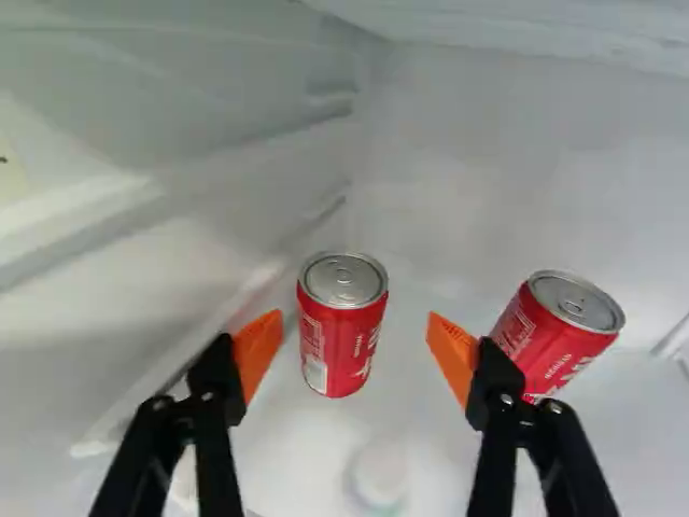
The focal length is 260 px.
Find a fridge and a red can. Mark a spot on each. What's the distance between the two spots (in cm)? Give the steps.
Fridge: at (510, 115), depth ≈ 23.4 cm
Red can: at (340, 285), depth ≈ 14.8 cm
Offset in the image plane ≈ 21.4 cm
Depth offset = 23.4 - 14.8 = 8.6 cm
Distance = √(offset in the image plane² + depth offset²) = √(21.4² + 8.6²) = 23.1 cm
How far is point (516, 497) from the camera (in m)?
0.186
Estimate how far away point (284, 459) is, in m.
0.183
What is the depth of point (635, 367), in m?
0.264
